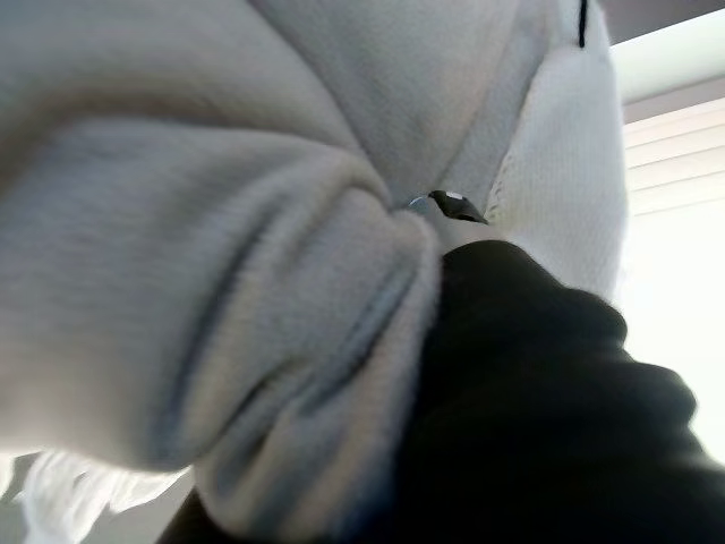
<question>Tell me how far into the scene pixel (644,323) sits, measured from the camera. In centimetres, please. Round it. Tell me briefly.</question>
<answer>The estimated depth of pixel (644,323) from the camera is 131 centimetres.</answer>
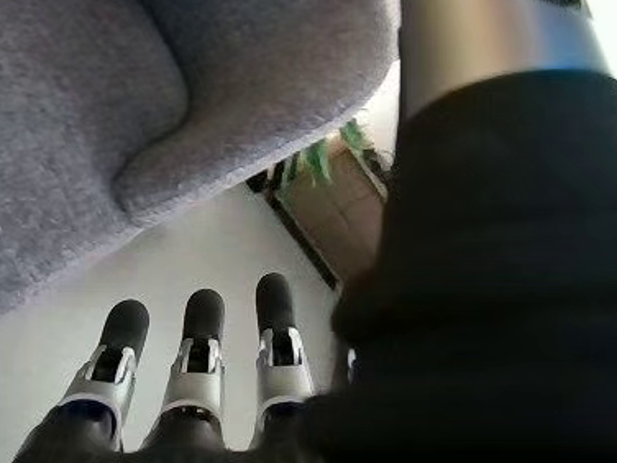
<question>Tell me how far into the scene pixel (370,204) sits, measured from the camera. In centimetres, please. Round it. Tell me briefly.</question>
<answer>The estimated depth of pixel (370,204) from the camera is 188 centimetres.</answer>
